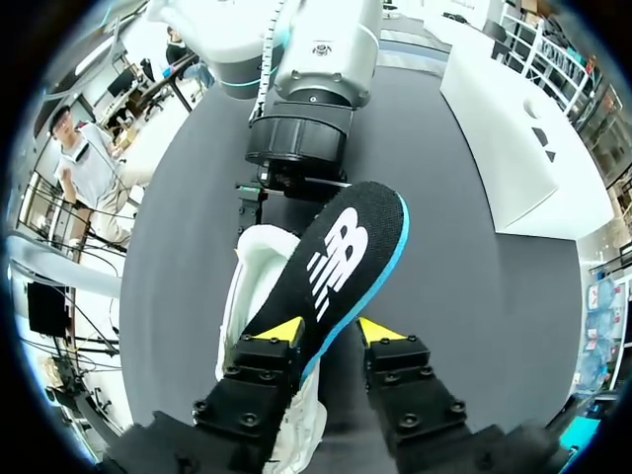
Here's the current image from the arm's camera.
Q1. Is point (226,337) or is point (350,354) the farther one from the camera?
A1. point (350,354)

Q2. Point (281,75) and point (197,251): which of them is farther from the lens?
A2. point (197,251)

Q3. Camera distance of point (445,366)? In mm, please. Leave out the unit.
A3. 189

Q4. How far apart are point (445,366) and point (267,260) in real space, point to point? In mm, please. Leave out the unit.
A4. 235

